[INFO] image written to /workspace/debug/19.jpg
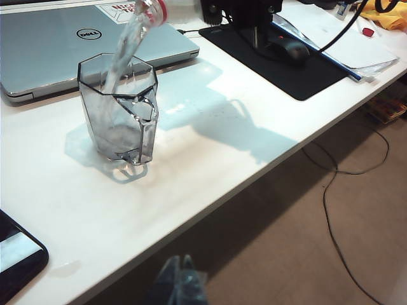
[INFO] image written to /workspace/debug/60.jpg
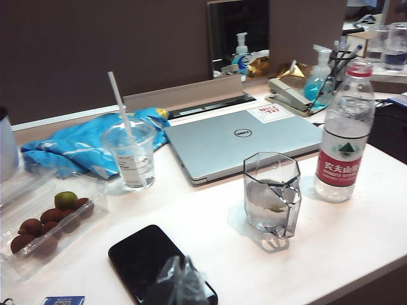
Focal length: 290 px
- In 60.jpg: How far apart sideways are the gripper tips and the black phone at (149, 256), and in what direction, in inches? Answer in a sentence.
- For the fingers to line up with the black phone at (149, 256), the hand should shift 2.9 inches to the left.
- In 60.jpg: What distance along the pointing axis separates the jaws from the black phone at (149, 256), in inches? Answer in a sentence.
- The forward offset of the black phone at (149, 256) from the gripper's fingertips along the gripper's axis is 8.5 inches.
